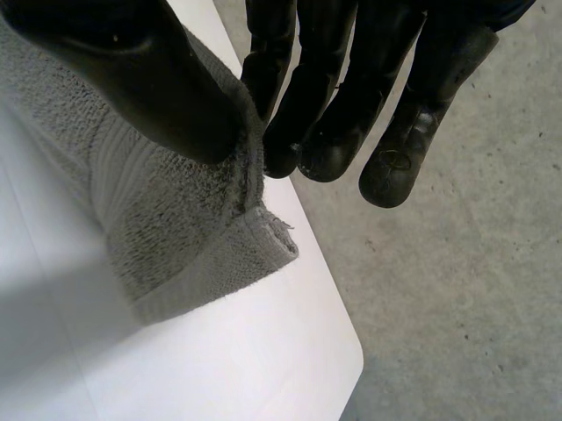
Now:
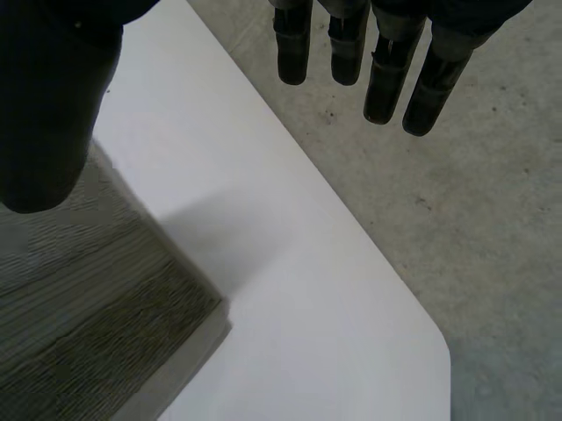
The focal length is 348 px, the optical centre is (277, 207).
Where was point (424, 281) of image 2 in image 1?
[358, 305]
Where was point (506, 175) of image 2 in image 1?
[431, 238]
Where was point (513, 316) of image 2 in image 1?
[416, 347]
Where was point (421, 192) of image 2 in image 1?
[370, 235]
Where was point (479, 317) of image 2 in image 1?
[392, 342]
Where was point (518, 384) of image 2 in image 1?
[409, 402]
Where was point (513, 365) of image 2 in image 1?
[409, 386]
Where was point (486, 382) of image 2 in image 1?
[387, 396]
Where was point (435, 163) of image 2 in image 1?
[384, 216]
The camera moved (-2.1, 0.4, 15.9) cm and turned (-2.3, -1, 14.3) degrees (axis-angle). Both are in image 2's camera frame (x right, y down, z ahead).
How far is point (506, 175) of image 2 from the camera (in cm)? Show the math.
In image 1: (431, 238)
Lens distortion: small
Without the rotation = (431, 238) rotated by (2.3, 1, -14.3) degrees = (439, 184)
Shift in x = 439 - 506 = -67 px
Pixels from centre = 439 - 277 = 162 px
Depth = (focal length * move right - pixels from centre * move ahead) / shift = (348 * (-2.1) - 162 * 15.9) / (-67) = (-730.8 - 2575.8) / (-67) = -3306.6 / (-67) = 49.4 cm
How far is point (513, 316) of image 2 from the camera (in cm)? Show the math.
In image 1: (416, 347)
Lens distortion: small
Without the rotation = (416, 347) rotated by (2.3, 1, -14.3) degrees = (450, 293)
Shift in x = 450 - 513 = -63 px
Pixels from centre = 450 - 277 = 173 px
Depth = (focal length * move right - pixels from centre * move ahead) / shift = (348 * (-2.1) - 173 * 15.9) / (-63) = (-730.8 - 2750.7) / (-63) = -3481.5 / (-63) = 55.3 cm
